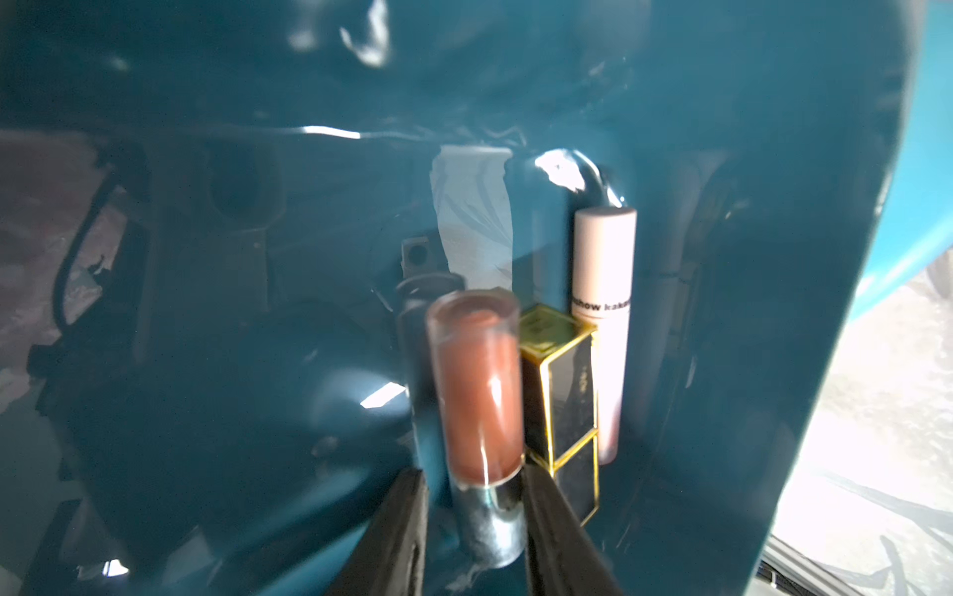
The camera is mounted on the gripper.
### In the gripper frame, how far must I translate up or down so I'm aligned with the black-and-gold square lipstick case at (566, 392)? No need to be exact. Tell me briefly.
Go 2 centimetres up.

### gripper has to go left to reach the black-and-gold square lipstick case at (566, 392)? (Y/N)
N.

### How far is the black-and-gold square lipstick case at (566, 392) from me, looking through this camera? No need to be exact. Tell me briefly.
It's about 10 centimetres away.

